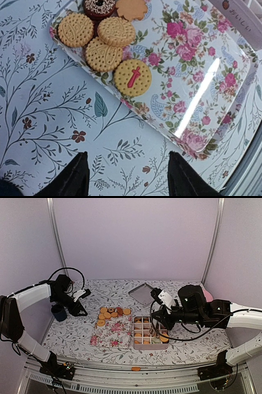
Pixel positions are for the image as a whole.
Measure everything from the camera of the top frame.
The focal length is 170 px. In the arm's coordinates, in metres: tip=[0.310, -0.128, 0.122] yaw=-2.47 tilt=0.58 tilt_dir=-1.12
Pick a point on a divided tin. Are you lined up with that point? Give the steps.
Divided tin: at (237, 17)
Going straight down, the gripper lands at: (116, 126)
Offset right in the picture ≈ 0.201 m
Offset up in the picture ≈ 0.166 m
Picture right, in the arm's axes = (cos(yaw), sin(yaw)) = (cos(-2.47), sin(-2.47)) = (-0.783, -0.622)
Picture up, in the arm's axes = (-sin(yaw), cos(yaw)) = (0.622, -0.783)
Move = offset right × picture right + offset up × picture up = 0.201 × (-0.783, -0.622) + 0.166 × (0.622, -0.783) = (-0.054, -0.255) m
New position = tip + move = (0.310, -0.128) + (-0.054, -0.255) = (0.256, -0.383) m
Length of the move = √((-0.054)² + (-0.255)²) = 0.261 m
Lined up (within 0.02 m)? 0.261 ≥ 0.02, so no
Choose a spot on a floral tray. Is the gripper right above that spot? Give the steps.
Floral tray: at (203, 73)
Going straight down, the gripper lands at: (116, 126)
Offset right in the picture ≈ 0.129 m
Offset up in the picture ≈ 0.070 m
Picture right, in the arm's axes = (cos(yaw), sin(yaw)) = (cos(-2.47), sin(-2.47)) = (-0.783, -0.622)
Picture up, in the arm's axes = (-sin(yaw), cos(yaw)) = (0.622, -0.783)
Move = offset right × picture right + offset up × picture up = 0.129 × (-0.783, -0.622) + 0.070 × (0.622, -0.783) = (-0.057, -0.135) m
New position = tip + move = (0.310, -0.128) + (-0.057, -0.135) = (0.253, -0.263) m
Length of the move = √((-0.057)² + (-0.135)²) = 0.147 m
Lined up (within 0.02 m)? 0.147 ≥ 0.02, so no
